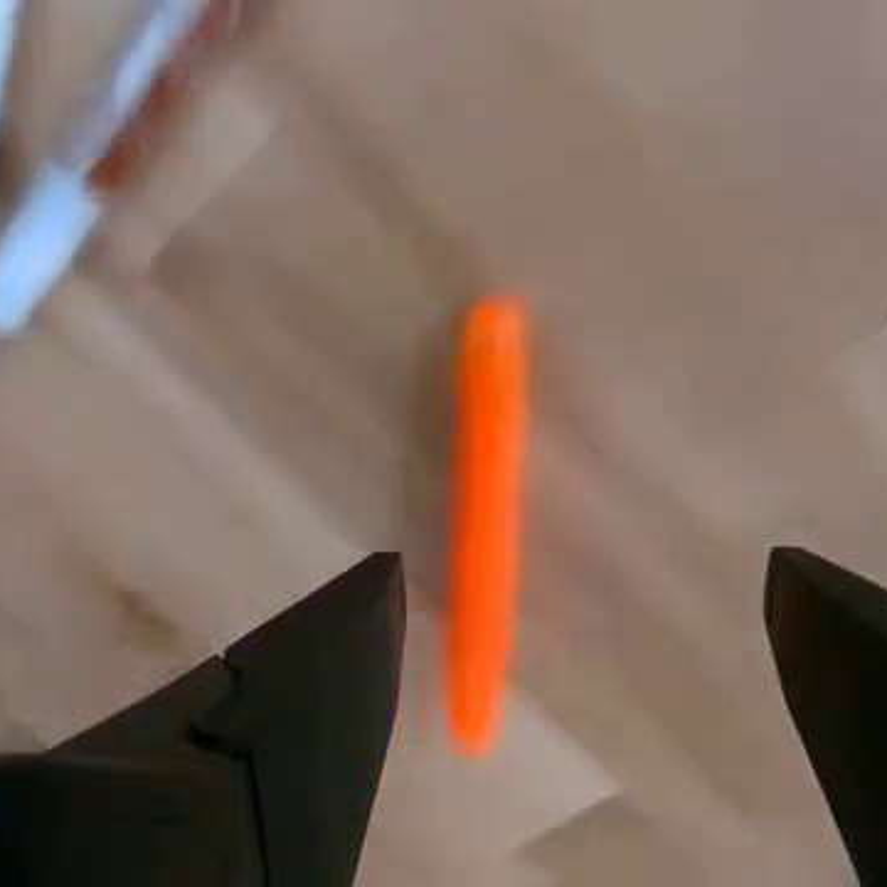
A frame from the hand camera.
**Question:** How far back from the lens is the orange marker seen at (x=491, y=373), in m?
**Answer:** 0.140

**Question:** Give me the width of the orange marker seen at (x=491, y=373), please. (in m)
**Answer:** 0.013

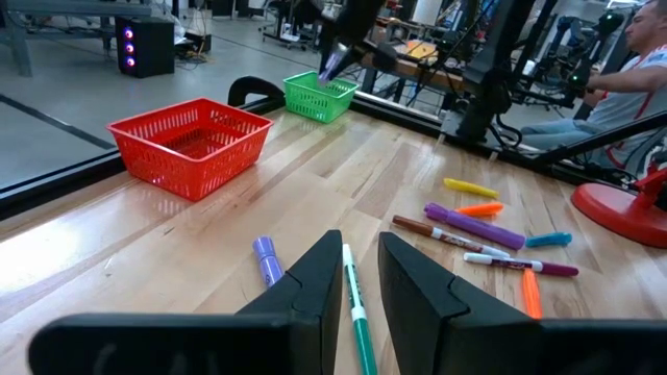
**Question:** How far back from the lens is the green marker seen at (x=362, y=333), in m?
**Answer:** 0.244

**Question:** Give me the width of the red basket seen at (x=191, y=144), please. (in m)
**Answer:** 0.161

